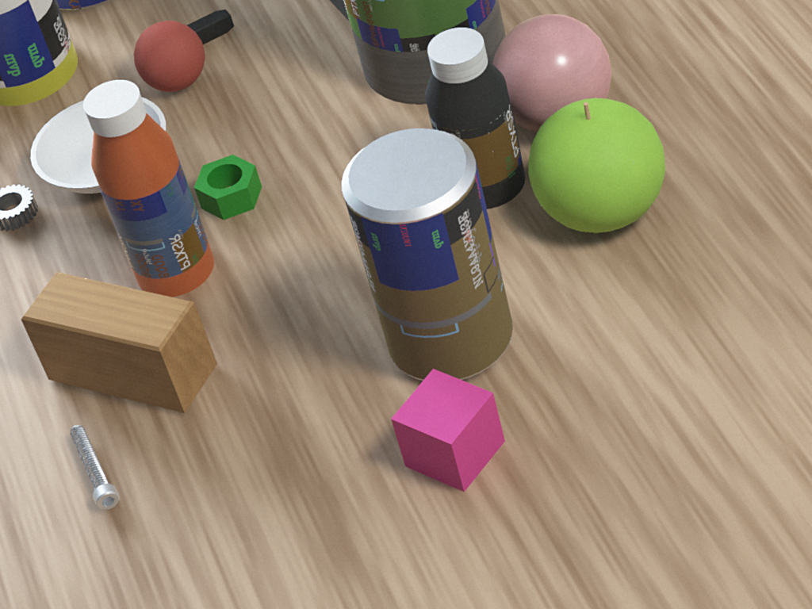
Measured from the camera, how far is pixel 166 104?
51.69 inches

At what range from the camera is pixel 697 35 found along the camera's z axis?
1.26m

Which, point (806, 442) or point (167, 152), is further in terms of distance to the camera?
point (167, 152)

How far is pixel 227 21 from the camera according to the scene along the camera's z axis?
1346mm

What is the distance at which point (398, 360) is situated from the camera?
1109 mm

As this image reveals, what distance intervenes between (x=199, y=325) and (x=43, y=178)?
185 millimetres

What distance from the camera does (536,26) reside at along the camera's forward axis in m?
1.19

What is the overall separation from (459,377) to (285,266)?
14.4 cm

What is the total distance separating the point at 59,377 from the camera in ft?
3.79

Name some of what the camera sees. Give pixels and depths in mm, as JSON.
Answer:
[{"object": "bolt", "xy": [94, 470], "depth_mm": 1100}, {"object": "bottle", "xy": [146, 193], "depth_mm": 1139}]

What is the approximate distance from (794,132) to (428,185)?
25.9cm

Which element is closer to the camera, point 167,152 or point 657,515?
point 657,515

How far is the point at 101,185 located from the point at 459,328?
8.37 inches

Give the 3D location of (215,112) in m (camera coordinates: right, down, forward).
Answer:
(-0.114, -0.115, 1.298)

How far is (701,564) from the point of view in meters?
1.00

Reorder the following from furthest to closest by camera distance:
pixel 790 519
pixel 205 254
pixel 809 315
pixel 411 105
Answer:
pixel 411 105
pixel 205 254
pixel 809 315
pixel 790 519

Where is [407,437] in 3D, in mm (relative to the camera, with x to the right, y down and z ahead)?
(1, 64, 1051)

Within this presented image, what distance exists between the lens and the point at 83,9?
55.05 inches
